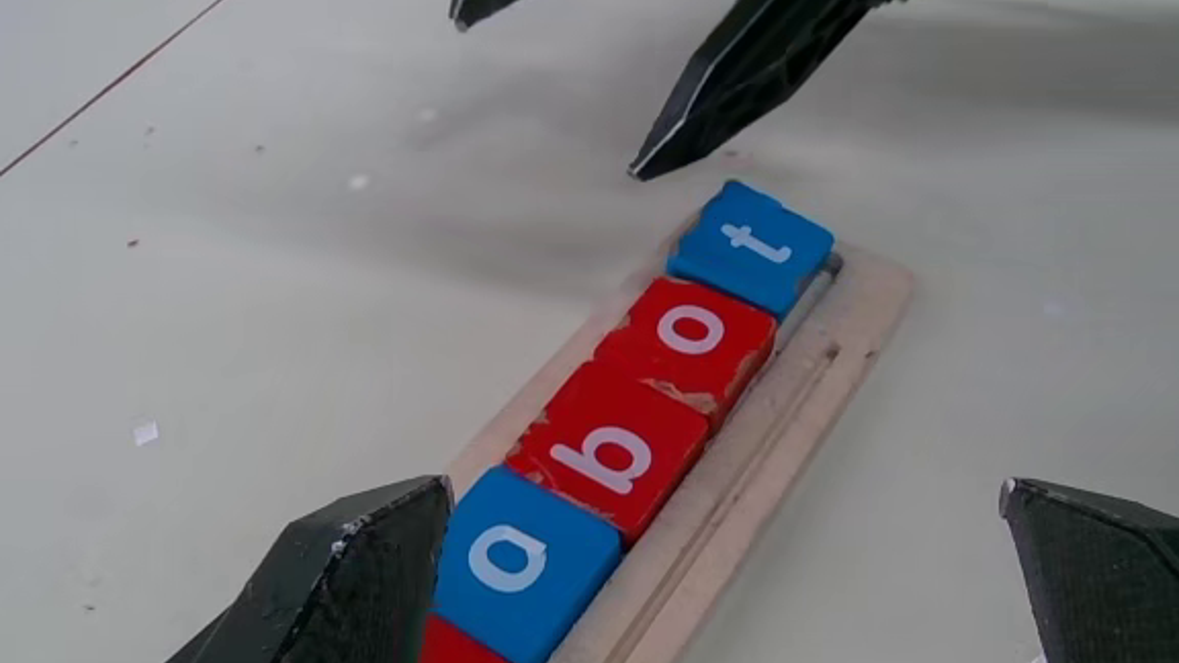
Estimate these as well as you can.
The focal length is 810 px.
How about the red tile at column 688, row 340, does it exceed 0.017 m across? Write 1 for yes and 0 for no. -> 1
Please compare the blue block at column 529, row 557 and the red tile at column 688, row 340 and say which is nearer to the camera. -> The closer one is the blue block.
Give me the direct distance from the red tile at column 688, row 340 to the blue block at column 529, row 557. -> 6 cm or so.
